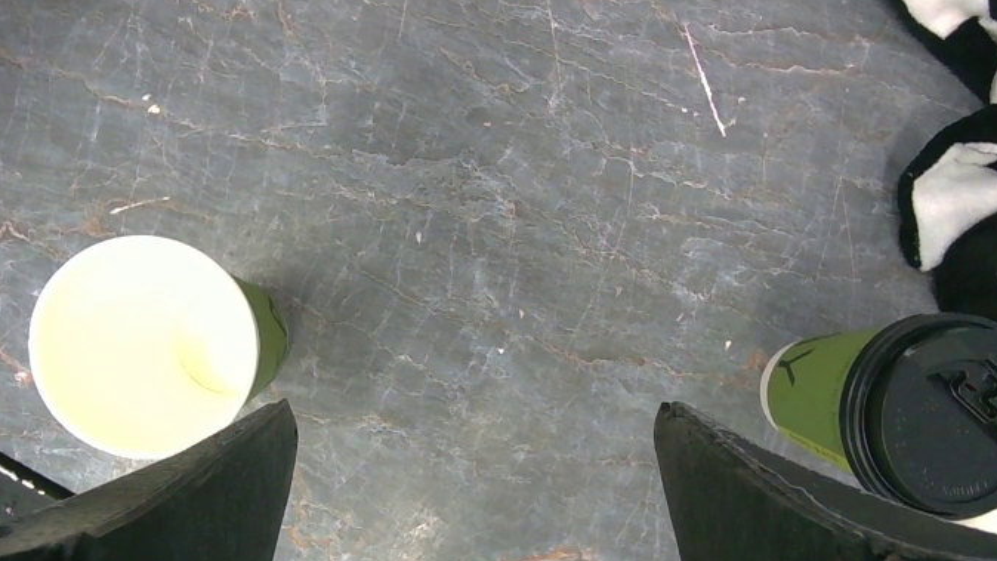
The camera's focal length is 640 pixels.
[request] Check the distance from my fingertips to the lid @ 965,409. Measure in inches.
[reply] The gap from the gripper tips to the lid @ 965,409 is around 9.2 in.
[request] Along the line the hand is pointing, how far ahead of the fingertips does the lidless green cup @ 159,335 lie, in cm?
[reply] The forward offset of the lidless green cup @ 159,335 from the gripper's fingertips along the gripper's axis is 8.2 cm.
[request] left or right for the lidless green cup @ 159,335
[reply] With respect to the fingers, the lidless green cup @ 159,335 is located on the left.
